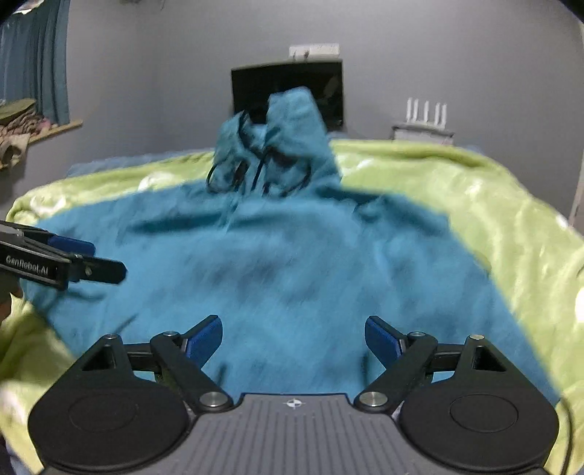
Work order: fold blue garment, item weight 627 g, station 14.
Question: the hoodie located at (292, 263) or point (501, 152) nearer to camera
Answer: hoodie located at (292, 263)

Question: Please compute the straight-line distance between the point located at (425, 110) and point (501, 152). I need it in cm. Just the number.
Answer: 70.7

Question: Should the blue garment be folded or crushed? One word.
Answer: Folded

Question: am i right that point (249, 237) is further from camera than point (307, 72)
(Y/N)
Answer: N

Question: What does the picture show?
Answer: A blue garment is spread out on a light green surface, with black gripper fingers with blue tips in the foreground and another robot gripper at the left.

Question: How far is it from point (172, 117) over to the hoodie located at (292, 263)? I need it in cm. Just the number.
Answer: 241.3

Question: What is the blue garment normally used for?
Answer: It is worn on the body as clothing.

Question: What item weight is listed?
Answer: The listed item weight is 627 g.

